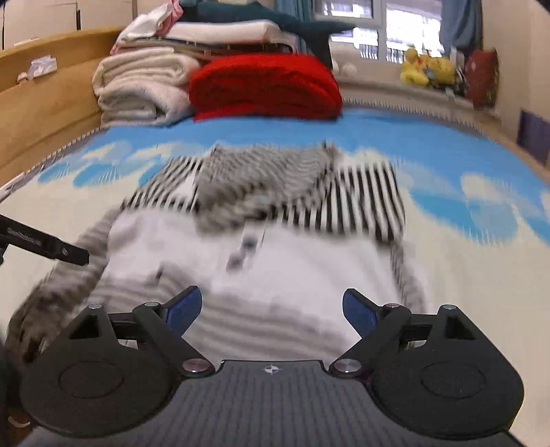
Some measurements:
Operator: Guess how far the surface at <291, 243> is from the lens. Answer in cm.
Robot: 31.8 cm
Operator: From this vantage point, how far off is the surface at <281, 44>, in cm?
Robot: 82.0 cm
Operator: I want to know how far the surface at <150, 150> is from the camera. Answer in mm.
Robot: 691 mm
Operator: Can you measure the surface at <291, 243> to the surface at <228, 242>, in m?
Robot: 0.079 m
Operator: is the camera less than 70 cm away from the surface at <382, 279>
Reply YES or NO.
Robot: YES
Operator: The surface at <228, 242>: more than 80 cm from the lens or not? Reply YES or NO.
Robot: NO
